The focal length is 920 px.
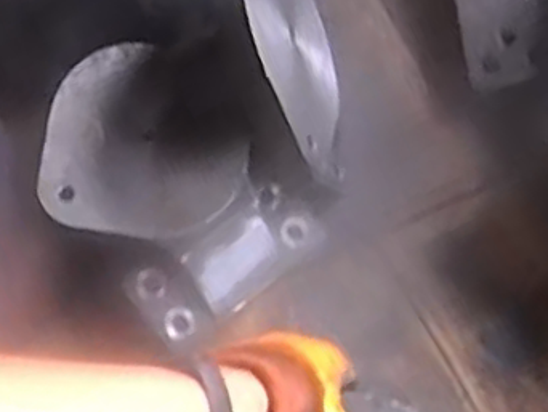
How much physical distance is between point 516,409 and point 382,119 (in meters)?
0.238

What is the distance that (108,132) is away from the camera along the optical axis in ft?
1.994

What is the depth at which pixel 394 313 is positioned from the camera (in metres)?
0.692

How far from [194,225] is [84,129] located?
97mm

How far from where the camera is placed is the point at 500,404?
0.663m

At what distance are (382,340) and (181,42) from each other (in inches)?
10.38

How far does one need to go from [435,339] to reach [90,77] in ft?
1.021

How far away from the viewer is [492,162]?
707 mm

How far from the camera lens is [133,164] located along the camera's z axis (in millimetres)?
611

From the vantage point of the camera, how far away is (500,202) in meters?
0.696

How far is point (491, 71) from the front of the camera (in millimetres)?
717

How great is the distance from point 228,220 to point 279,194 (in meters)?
0.071

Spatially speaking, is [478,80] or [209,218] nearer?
[209,218]

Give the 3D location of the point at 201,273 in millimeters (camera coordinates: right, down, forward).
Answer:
(-49, 45, 613)

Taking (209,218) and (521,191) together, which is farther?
(521,191)

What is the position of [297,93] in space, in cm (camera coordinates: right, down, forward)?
(1.4, -7.0, 58.6)

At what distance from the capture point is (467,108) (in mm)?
730

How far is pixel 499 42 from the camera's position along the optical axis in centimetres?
72.0

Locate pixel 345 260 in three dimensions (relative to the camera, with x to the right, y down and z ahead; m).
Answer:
(0.052, 0.041, 0.692)

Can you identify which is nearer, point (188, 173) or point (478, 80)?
point (188, 173)

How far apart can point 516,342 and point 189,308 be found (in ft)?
0.776
